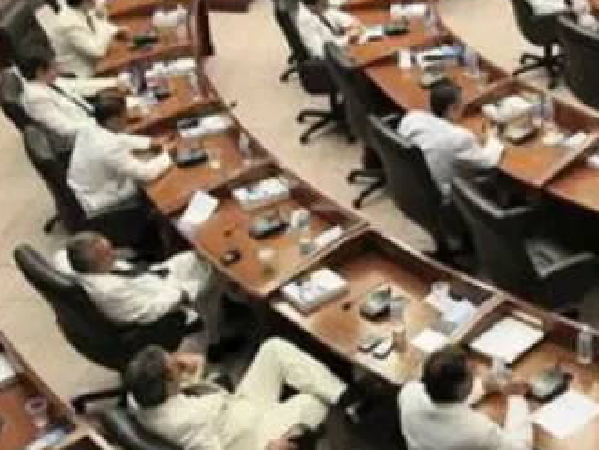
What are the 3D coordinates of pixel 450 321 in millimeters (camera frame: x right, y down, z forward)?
(679, 433, 5714)

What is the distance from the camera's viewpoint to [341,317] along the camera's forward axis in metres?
5.87

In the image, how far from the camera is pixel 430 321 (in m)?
5.74

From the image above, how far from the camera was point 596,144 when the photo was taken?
7120 mm

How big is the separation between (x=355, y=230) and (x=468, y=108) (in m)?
1.73

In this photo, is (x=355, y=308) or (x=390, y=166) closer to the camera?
(x=355, y=308)

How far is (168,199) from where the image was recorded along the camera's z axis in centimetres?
704

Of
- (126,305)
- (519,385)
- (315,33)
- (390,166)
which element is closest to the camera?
(519,385)

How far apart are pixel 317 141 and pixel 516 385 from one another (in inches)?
173

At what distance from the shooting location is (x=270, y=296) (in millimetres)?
6031

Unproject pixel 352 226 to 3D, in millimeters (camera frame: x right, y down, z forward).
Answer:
(266, 9, 6420)

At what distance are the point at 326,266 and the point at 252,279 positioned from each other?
366 mm

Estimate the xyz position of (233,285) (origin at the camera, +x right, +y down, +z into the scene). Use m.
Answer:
(-0.32, 0.29, 6.28)

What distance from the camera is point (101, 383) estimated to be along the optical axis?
698cm

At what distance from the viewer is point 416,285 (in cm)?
606

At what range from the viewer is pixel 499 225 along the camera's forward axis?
617 centimetres

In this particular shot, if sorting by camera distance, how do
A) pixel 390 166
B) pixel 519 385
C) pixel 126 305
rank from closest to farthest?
pixel 519 385, pixel 126 305, pixel 390 166

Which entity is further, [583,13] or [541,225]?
[583,13]

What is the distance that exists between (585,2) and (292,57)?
2400mm

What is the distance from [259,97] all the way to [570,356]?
5193mm

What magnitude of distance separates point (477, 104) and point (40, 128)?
8.77 feet

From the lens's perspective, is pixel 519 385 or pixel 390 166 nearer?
pixel 519 385

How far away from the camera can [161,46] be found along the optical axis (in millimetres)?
9173
